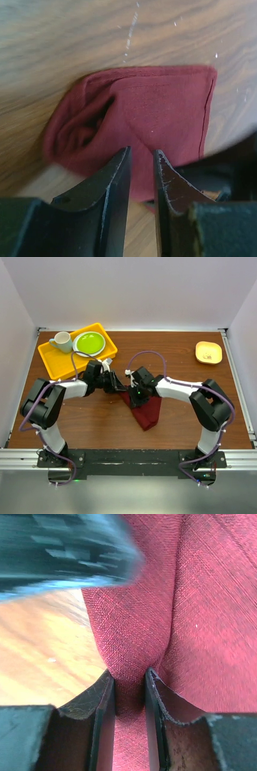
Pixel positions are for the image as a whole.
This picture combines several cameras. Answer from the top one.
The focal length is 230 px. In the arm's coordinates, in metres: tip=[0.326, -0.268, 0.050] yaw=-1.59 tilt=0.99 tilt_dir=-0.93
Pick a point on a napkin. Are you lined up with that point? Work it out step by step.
Napkin: at (156, 107)
Where the gripper would land, going straight down: (105, 139)
Error right in the picture ~ 0.066 m
Error up in the picture ~ 0.009 m
Picture right, in the arm's axes = (cos(yaw), sin(yaw)) = (cos(-1.59), sin(-1.59)) = (-0.019, -1.000)
Picture up, in the arm's axes = (-sin(yaw), cos(yaw)) = (1.000, -0.019)
Move = error right * picture right + error up * picture up = 0.066 * (-0.019, -1.000) + 0.009 * (1.000, -0.019) = (0.008, -0.066) m
Goal = tip + move = (0.326, -0.268) + (0.008, -0.066) = (0.334, -0.334) m
Distance to move = sqrt(0.008**2 + (-0.066)**2) = 0.066 m
Lined up (within 0.02 m)? 0.066 >= 0.02, so no
